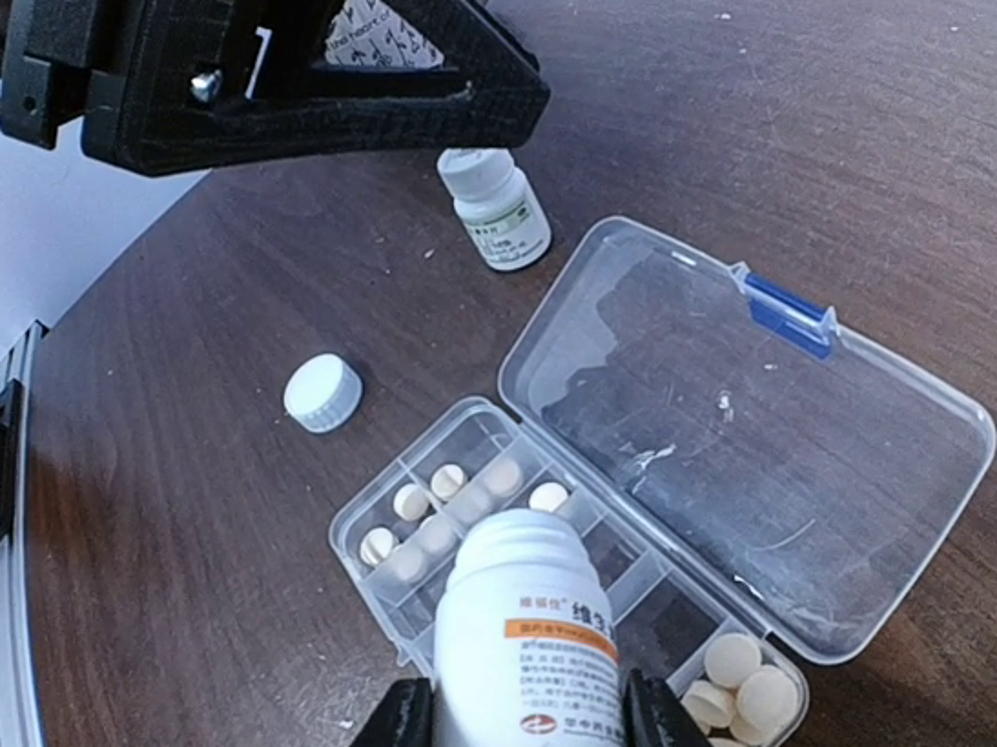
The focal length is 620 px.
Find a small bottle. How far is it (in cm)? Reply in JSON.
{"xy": [498, 208], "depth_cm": 22.0}
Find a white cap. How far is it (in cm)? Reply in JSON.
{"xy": [323, 390], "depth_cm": 22.5}
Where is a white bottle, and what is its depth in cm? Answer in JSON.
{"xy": [525, 731], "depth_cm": 7.5}
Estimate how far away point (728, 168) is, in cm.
23.3
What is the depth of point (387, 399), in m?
0.227
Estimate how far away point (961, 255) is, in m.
0.166
